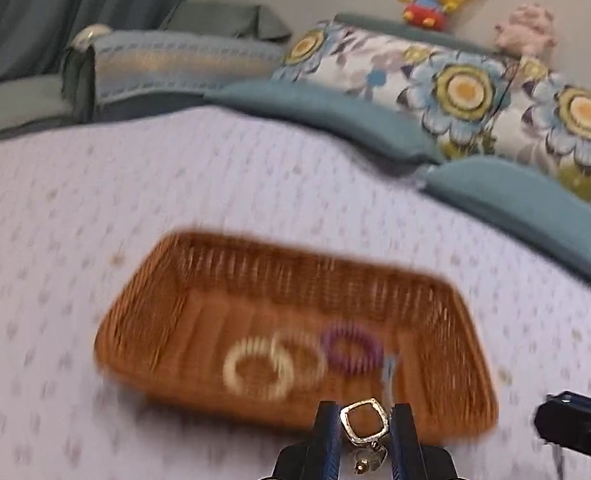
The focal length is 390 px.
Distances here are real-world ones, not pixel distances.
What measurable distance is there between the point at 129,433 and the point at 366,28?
1356mm

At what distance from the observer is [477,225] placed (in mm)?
698

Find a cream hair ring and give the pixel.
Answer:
[258, 368]

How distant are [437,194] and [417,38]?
64.6 centimetres

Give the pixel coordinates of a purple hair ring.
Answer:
[351, 348]

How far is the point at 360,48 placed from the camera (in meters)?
1.08

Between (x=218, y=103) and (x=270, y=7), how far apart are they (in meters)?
0.88

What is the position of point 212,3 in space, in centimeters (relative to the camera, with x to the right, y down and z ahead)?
(-47.7, -122.9, 173.4)

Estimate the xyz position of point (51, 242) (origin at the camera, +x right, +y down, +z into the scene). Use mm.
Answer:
(-299, -11, 413)

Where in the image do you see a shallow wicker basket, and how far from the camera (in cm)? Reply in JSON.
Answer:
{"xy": [174, 284], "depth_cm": 35.5}

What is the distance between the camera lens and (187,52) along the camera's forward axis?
3.425ft

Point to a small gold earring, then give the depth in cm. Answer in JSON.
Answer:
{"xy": [365, 424], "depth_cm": 11.0}

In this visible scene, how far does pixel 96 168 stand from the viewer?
620 mm

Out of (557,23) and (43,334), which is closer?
(43,334)

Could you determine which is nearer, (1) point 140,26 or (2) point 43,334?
(2) point 43,334

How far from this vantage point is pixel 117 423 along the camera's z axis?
238 mm

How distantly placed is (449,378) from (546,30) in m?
1.17

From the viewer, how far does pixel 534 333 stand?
0.46 meters

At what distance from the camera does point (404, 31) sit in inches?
45.20

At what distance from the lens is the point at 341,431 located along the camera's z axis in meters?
0.11

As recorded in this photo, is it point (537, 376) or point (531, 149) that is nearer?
point (537, 376)
